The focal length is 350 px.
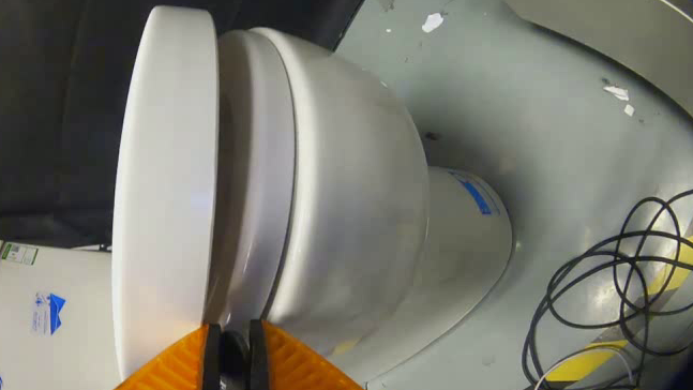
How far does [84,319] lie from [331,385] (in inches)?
19.88

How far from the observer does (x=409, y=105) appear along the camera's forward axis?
2.144ft

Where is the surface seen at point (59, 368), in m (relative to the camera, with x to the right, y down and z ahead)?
(-0.376, 0.298, 0.313)

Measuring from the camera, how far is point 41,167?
793 millimetres

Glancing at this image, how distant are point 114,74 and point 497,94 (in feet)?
2.901

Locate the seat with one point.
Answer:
(251, 175)

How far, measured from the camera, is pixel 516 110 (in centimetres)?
47.1

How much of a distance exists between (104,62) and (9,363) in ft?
2.704

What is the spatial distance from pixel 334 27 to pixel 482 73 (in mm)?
511

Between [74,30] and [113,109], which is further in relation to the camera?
[113,109]

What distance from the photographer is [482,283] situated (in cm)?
42.4

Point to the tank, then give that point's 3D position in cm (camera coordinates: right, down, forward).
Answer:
(28, 325), at (-44.9, 23.9, 32.6)

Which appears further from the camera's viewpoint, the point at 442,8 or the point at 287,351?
the point at 442,8

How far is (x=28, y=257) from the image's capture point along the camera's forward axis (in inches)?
15.98

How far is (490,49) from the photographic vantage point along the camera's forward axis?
1.644 feet

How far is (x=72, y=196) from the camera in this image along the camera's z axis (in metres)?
0.943

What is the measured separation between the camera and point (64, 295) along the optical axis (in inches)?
15.74

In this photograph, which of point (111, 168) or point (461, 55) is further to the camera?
point (111, 168)

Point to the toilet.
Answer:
(355, 197)

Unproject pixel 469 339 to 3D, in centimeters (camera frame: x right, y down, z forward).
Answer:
(20.8, 24.6, 48.0)
